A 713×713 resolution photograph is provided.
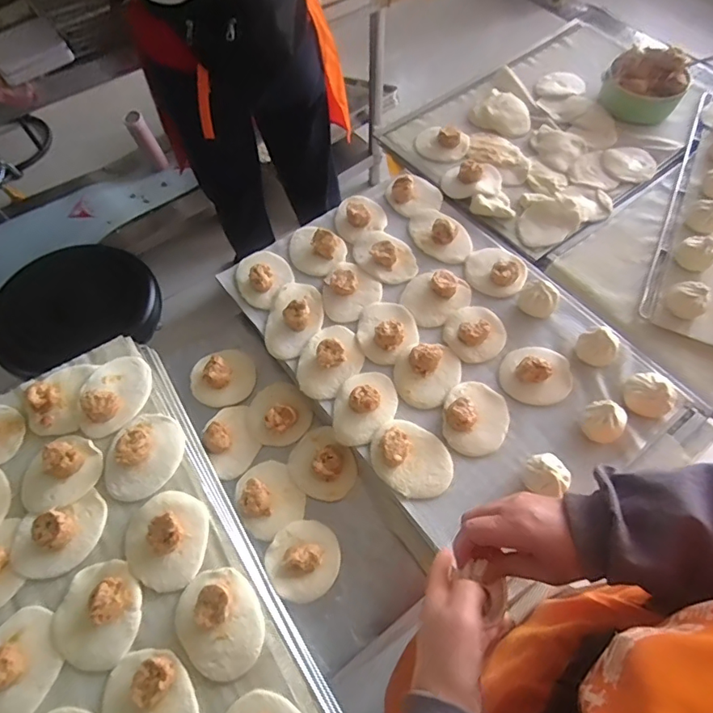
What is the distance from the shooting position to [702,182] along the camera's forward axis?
82.1 cm

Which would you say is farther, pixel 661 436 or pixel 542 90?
pixel 542 90

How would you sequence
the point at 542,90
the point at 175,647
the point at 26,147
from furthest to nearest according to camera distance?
the point at 26,147 → the point at 542,90 → the point at 175,647

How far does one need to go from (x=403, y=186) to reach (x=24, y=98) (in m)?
0.920

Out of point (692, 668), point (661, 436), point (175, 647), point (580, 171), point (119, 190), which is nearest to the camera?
point (692, 668)

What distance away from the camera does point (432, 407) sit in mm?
664

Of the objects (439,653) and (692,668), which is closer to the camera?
(692,668)

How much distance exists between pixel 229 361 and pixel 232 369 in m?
0.013

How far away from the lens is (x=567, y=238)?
0.798 meters

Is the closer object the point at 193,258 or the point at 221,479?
the point at 221,479

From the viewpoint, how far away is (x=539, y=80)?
103.4cm

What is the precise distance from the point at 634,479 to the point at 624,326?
39.5 centimetres

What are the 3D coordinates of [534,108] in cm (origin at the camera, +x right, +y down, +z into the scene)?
(35.2, -48.9, 97.2)

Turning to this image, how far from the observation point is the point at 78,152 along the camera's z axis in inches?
76.39

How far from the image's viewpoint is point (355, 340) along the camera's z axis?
71.5cm

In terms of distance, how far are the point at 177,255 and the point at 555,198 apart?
4.696 feet

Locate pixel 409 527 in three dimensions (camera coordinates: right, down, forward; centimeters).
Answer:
(6.9, 22.3, 64.2)

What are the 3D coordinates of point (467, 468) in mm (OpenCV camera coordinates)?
(141, 142, 624)

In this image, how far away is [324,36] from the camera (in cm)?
108.1

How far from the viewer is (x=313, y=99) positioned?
1133 millimetres

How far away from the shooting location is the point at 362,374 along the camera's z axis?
2.258 ft

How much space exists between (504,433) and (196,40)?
87.7cm

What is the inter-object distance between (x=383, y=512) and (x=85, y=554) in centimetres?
35.4
